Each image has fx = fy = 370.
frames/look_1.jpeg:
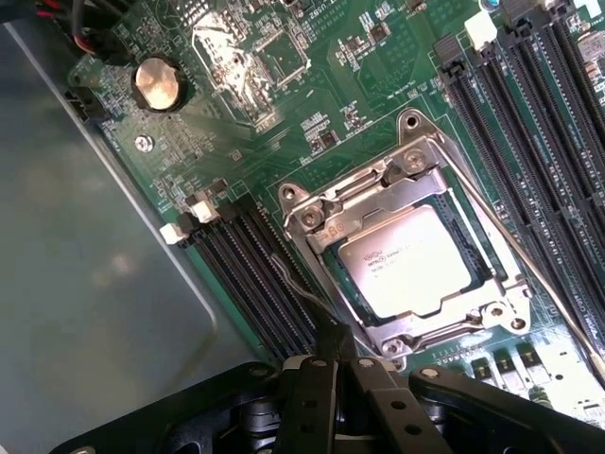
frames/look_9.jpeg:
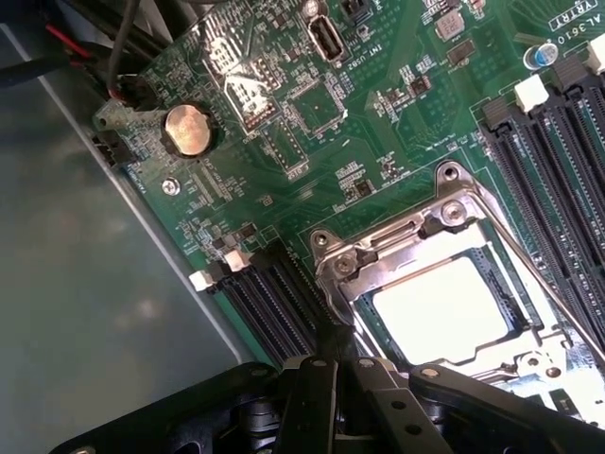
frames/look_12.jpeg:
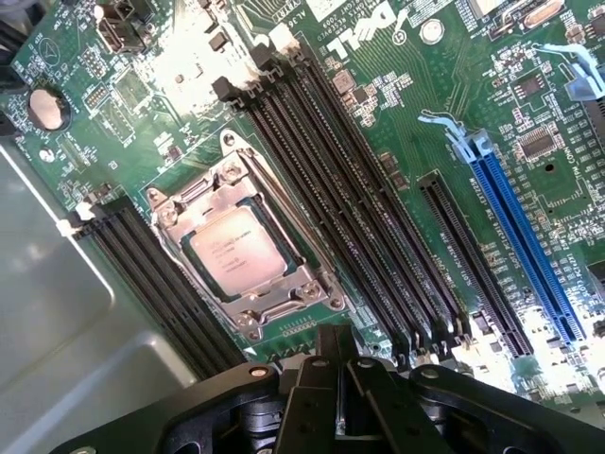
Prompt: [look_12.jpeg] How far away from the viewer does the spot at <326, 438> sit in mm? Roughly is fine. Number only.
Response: 72

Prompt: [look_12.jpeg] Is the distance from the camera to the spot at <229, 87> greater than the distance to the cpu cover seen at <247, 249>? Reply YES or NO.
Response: NO

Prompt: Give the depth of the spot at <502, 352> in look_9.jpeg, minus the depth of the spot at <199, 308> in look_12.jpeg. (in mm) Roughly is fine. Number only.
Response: -65

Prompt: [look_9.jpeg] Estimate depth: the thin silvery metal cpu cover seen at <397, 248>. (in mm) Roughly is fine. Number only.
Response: 142

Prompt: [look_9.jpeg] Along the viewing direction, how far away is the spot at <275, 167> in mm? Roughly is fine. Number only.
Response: 150

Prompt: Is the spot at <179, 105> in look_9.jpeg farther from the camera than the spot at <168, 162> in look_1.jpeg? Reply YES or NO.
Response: NO

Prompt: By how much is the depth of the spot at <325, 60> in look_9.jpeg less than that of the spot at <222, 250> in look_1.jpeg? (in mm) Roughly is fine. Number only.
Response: 39

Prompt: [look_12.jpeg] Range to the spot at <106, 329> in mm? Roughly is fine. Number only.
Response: 211

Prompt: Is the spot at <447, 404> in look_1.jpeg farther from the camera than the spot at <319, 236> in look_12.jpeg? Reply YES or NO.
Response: NO

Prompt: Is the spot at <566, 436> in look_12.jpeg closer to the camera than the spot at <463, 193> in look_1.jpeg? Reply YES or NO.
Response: YES

